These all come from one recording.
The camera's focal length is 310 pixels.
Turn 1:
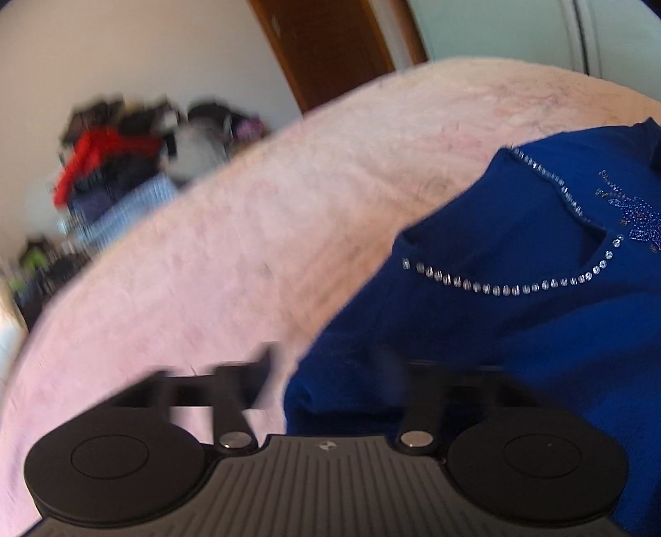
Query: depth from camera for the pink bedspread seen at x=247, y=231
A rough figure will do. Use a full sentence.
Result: The z-distance from the camera to the pink bedspread seen at x=247, y=231 is 32 cm.
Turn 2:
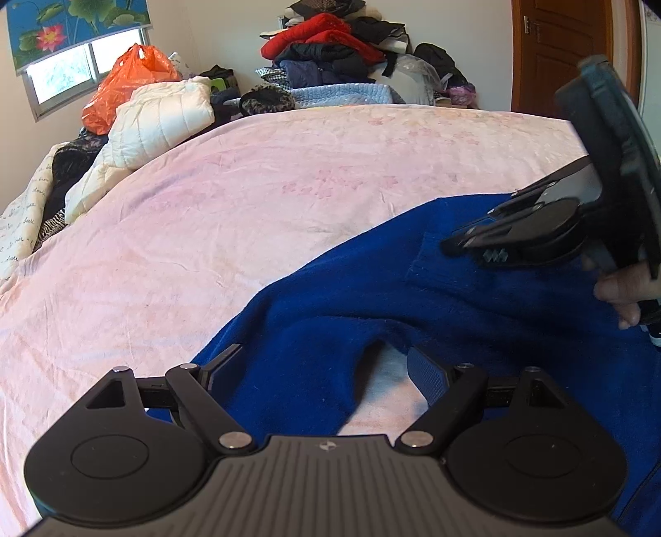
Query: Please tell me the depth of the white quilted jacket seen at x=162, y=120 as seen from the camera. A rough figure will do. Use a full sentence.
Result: The range from the camera to the white quilted jacket seen at x=162, y=120 is 60 cm.
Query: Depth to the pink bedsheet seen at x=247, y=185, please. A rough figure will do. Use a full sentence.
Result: The distance between the lens and the pink bedsheet seen at x=247, y=185 is 40 cm.
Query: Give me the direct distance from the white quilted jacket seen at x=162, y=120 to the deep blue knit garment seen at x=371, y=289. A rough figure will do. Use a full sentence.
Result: As the crow flies, the white quilted jacket seen at x=162, y=120 to the deep blue knit garment seen at x=371, y=289 is 70 cm.
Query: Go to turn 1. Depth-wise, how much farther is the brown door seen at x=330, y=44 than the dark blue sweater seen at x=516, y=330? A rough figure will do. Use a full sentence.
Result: Seen from the camera, the brown door seen at x=330, y=44 lies further off than the dark blue sweater seen at x=516, y=330 by about 175 cm.
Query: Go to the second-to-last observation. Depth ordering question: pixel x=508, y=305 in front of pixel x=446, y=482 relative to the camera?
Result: No
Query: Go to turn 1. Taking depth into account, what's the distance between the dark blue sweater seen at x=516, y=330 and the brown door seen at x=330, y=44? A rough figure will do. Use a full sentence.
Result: Going straight from the dark blue sweater seen at x=516, y=330 to the brown door seen at x=330, y=44 covers 248 cm.
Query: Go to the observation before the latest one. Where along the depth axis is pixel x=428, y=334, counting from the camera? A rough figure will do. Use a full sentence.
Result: Looking through the camera, pixel x=428, y=334 is about 15 cm away.
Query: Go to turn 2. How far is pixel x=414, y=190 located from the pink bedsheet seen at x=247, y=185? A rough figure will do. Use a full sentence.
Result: The pink bedsheet seen at x=247, y=185 lies at a distance from pixel x=414, y=190 of about 22 cm.
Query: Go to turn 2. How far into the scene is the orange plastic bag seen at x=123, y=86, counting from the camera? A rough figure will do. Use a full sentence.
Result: The orange plastic bag seen at x=123, y=86 appears at a camera distance of 70 cm.
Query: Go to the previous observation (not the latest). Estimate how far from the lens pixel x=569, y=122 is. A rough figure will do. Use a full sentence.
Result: Pixel x=569, y=122 has a depth from the camera of 25 cm.
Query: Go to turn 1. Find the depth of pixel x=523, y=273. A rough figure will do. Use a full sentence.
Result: The range from the camera to pixel x=523, y=273 is 15 cm.
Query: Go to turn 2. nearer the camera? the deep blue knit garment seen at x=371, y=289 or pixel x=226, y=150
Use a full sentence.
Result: Of the deep blue knit garment seen at x=371, y=289 and pixel x=226, y=150, the shallower in depth is the deep blue knit garment seen at x=371, y=289.
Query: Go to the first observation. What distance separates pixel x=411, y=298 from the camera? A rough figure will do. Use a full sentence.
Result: Pixel x=411, y=298 lies at roughly 17 cm from the camera.
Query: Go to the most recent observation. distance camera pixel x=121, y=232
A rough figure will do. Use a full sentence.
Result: Seen from the camera, pixel x=121, y=232 lies at a depth of 37 cm.
